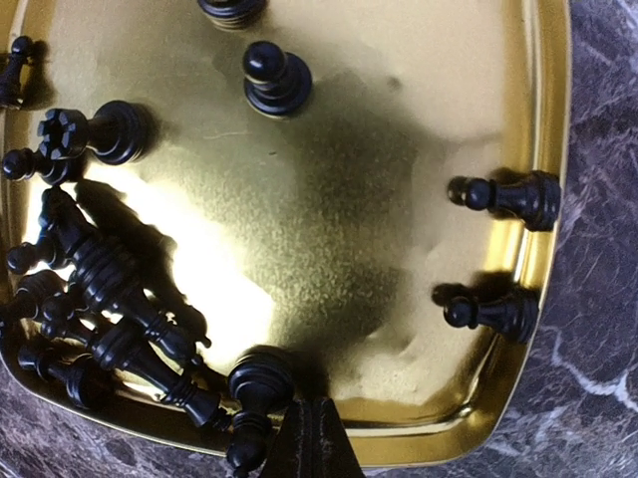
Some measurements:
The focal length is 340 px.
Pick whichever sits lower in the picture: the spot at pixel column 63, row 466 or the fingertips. the spot at pixel column 63, row 466
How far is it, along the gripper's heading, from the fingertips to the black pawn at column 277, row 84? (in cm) 1.6
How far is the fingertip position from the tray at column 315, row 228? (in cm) 5.5
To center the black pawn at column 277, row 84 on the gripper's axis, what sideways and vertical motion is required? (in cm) left 0.8, up 8.8
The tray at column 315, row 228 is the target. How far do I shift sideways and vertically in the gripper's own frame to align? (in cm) right 0.1, up 5.2
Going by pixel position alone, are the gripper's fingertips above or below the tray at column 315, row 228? below
